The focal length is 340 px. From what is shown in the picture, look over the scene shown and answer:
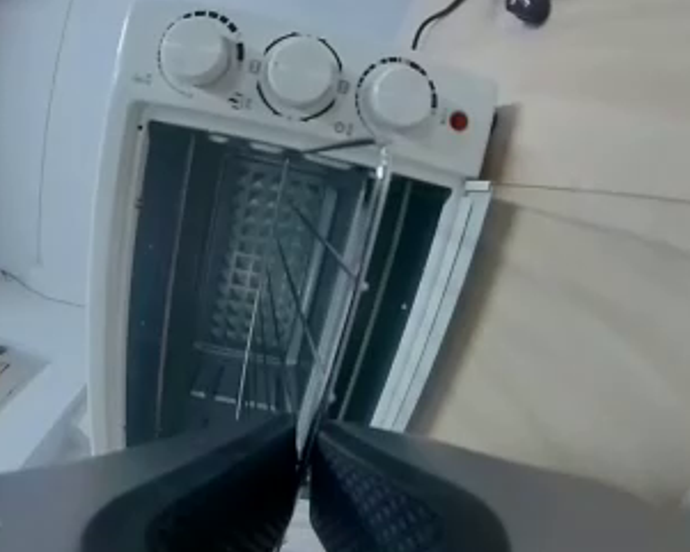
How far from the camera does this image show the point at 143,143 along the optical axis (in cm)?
19.1

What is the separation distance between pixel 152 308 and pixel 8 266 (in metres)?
2.016

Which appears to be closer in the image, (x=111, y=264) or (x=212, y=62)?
(x=212, y=62)

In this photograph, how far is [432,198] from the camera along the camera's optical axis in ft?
0.872

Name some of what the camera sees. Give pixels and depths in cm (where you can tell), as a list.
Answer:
- rack wires (335, 276)
- oven knobs (303, 76): 17.2 cm

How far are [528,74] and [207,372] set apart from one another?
48.9cm

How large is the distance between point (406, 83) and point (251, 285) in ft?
1.182

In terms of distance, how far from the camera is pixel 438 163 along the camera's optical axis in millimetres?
219

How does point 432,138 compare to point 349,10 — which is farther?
point 349,10

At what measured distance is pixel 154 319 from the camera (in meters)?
0.276

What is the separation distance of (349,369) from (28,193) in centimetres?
192.9

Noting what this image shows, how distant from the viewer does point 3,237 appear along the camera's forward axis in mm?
1334

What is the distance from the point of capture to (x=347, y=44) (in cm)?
18.6

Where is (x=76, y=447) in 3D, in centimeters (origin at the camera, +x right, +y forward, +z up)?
(-93.0, 96.0, -64.1)

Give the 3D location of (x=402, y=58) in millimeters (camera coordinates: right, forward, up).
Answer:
(39, 193, 135)

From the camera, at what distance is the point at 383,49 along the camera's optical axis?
0.190 m

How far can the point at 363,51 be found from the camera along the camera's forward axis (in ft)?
0.618

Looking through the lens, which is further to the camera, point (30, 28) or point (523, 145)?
point (30, 28)
